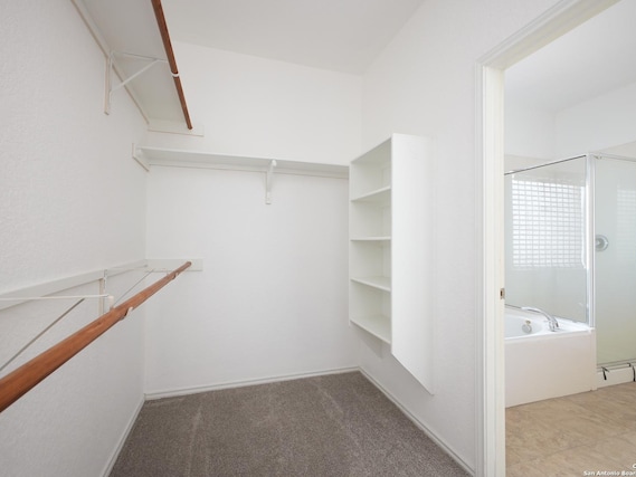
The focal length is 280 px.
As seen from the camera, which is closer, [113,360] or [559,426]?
[113,360]

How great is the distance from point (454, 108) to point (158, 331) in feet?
8.18

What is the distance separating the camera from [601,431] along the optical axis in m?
1.75

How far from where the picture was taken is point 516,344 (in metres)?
2.04

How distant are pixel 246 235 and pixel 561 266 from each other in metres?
2.91

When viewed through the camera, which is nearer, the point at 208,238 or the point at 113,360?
the point at 113,360

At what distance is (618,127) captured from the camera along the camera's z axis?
261cm

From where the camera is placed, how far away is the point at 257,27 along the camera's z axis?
2.02 m

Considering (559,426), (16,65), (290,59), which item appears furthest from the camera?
(290,59)

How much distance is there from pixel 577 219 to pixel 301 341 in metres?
2.71

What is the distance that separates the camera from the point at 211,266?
7.42 feet

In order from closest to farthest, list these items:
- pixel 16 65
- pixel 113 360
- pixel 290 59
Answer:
pixel 16 65 → pixel 113 360 → pixel 290 59

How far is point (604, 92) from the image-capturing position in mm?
2640

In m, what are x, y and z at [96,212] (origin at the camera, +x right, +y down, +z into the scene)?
(-1.01, -0.12, 1.31)

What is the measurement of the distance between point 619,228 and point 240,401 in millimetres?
3559

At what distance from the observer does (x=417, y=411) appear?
1.83 m

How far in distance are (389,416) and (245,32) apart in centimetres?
290

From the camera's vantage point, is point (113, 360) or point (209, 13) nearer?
point (113, 360)

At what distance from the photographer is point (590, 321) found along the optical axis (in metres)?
2.33

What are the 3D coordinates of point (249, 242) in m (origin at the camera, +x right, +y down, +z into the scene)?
(-0.56, 0.04, 2.35)

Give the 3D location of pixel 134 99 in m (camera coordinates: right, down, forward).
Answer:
(-1.14, -0.86, 1.78)

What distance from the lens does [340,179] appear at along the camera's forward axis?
8.40ft

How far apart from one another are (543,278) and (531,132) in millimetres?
1538
